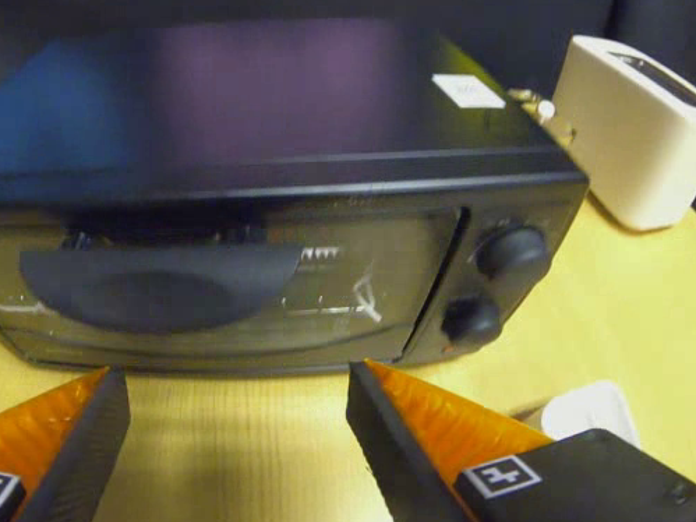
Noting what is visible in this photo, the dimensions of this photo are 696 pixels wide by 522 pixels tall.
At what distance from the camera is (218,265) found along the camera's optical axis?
0.168 meters

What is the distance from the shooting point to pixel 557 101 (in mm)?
516

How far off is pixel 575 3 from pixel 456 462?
0.953 m

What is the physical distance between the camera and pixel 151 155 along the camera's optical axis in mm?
169

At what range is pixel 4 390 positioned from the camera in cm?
25.8

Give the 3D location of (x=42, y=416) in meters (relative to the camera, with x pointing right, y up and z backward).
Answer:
(-0.079, -0.054, -0.100)

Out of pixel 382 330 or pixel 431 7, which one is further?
pixel 431 7

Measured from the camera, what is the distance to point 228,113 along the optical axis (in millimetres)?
196

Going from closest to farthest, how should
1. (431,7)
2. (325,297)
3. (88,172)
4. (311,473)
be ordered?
(88,172) → (325,297) → (311,473) → (431,7)

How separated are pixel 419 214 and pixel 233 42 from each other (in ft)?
0.638

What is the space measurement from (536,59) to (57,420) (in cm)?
92.9

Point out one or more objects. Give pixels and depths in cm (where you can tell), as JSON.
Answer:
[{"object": "wooden table", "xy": [230, 507], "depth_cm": 23.9}, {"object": "white slot toaster", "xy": [643, 147]}, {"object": "black toaster oven", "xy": [236, 229], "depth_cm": 16.9}]

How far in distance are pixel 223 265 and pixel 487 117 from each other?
0.500 ft

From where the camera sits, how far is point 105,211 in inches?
5.93

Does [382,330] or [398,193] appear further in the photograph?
[382,330]

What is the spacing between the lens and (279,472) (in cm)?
25.9

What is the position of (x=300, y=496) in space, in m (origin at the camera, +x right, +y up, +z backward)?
(-0.018, -0.169, -0.250)

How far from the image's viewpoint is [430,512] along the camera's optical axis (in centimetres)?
8.3
